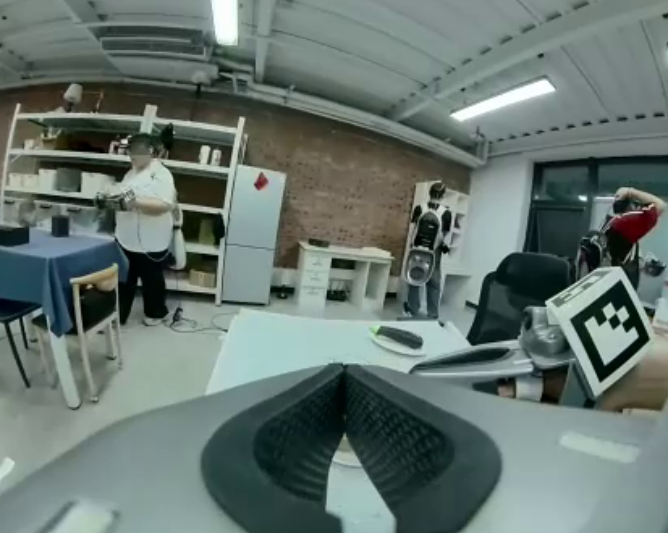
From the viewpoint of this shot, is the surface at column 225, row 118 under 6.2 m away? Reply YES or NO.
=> YES
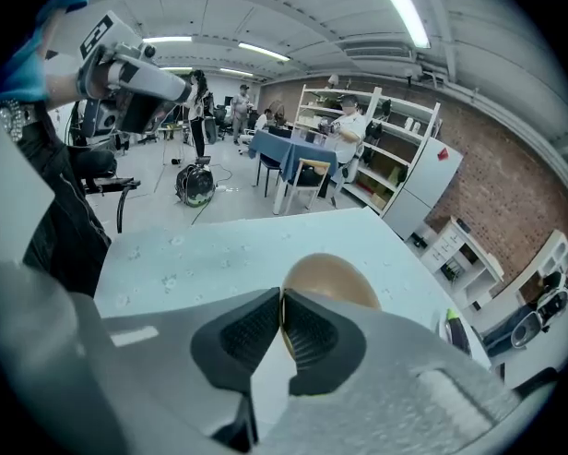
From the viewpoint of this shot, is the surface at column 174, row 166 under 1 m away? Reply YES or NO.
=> NO
